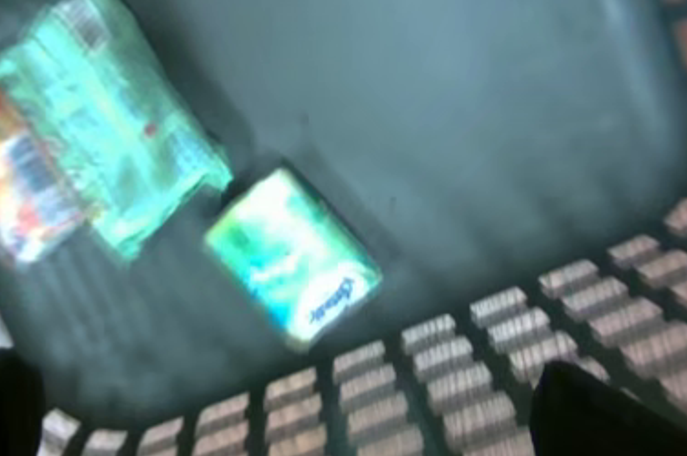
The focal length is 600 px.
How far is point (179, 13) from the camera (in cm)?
30.0
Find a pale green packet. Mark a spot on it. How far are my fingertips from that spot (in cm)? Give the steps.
Where the fingertips would meet: pixel (275, 386), depth ≈ 9.5 cm
Pale green packet: pixel (79, 75), depth ≈ 28.1 cm
Ahead = object depth − fingertip depth = 28.1 − 9.5 = 18.6 cm
Right of the fingertips ≈ -9.5 cm
Down from the fingertips ≈ -8.2 cm
Distance = √(ahead² + right² + down²) = √(18.6² + (-9.5)² + (-8.2)²) = 22.4 cm
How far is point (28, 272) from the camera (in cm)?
30.9
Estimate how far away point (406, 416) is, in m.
0.245
